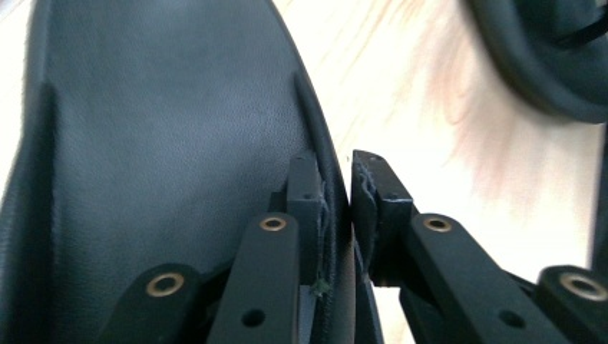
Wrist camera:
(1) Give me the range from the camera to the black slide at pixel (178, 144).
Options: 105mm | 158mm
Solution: 105mm
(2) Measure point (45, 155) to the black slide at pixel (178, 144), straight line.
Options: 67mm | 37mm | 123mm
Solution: 37mm
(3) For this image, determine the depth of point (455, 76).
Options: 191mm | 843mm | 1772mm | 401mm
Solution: 191mm
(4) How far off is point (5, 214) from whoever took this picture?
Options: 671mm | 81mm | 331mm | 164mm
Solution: 81mm
